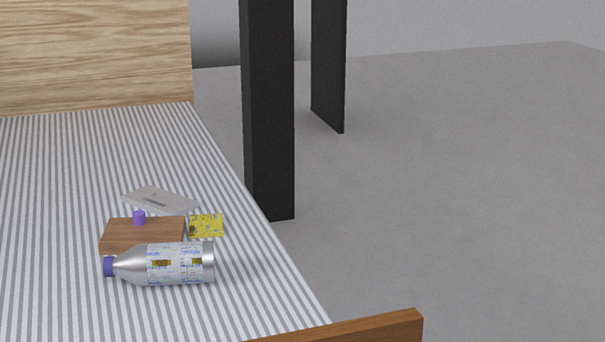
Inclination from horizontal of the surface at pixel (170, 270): 79 degrees
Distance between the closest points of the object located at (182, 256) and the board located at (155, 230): 5.8 centimeters
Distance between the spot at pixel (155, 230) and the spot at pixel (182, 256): 16.7 centimeters
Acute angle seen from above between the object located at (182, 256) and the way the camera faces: 84 degrees
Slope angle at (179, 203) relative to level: 0 degrees
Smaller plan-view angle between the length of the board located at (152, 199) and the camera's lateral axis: 36 degrees
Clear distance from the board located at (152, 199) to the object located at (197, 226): 2.3 centimeters
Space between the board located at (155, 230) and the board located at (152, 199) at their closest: 2.0 centimeters
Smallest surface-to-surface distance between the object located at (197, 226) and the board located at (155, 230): 0.6 centimeters
